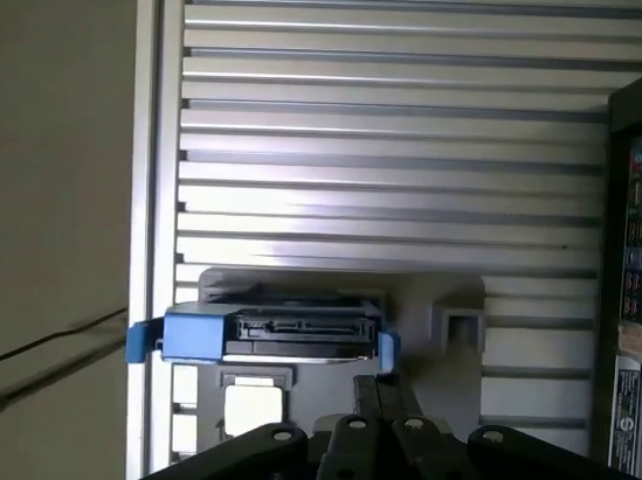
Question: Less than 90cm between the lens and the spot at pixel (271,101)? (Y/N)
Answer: Y

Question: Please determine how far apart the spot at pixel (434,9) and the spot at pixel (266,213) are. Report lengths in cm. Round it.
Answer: 21cm

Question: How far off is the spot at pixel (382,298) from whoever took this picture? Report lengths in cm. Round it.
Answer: 35cm

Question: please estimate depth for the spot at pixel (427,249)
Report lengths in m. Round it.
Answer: 0.36m

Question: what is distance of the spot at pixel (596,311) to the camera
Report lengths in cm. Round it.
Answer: 35cm

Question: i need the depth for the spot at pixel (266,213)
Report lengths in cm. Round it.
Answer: 37cm

